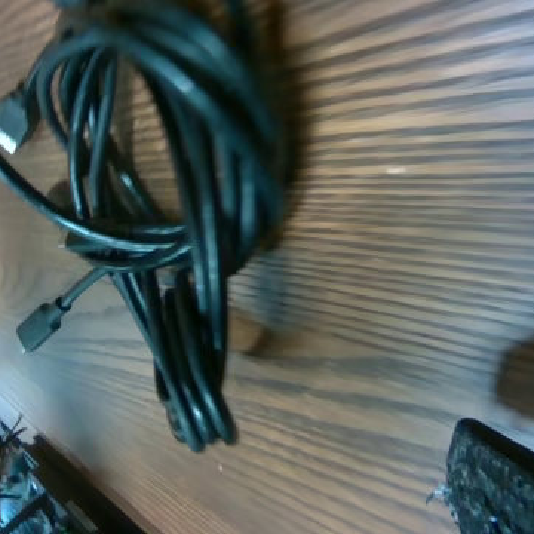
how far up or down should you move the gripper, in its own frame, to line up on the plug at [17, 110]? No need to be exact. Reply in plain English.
The up/down move of the end effector in its own frame that lines it up with the plug at [17, 110] is 2in up.
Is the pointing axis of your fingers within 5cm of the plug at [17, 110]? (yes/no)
No
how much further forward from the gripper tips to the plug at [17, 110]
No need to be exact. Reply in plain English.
In the gripper's forward direction, the gap from the tips to the plug at [17, 110] measures 5in.
